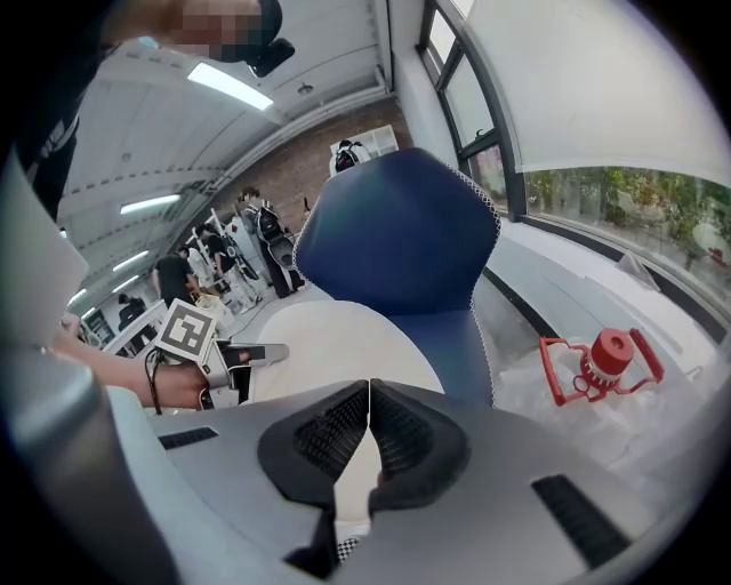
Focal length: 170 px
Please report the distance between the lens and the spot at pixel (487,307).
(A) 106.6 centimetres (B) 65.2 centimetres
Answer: A
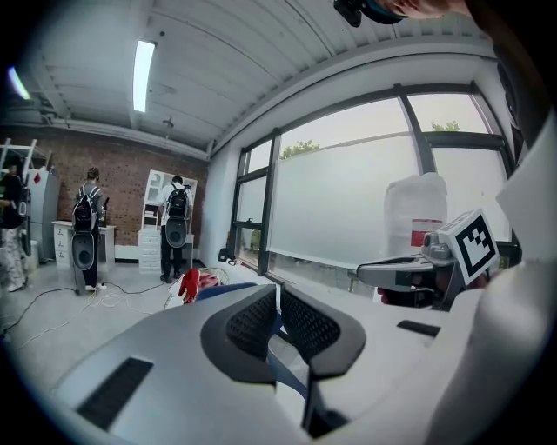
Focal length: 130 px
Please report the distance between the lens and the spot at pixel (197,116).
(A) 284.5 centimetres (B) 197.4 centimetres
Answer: B
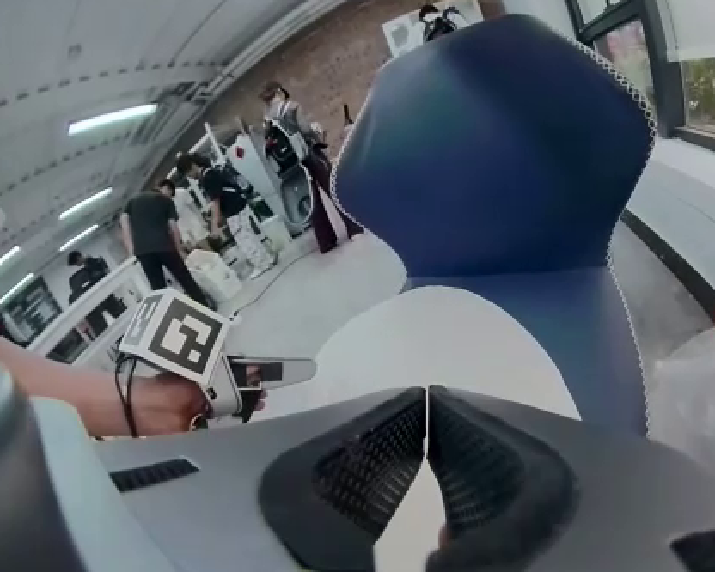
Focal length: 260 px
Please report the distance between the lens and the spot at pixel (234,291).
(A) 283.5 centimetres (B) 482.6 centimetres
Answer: A
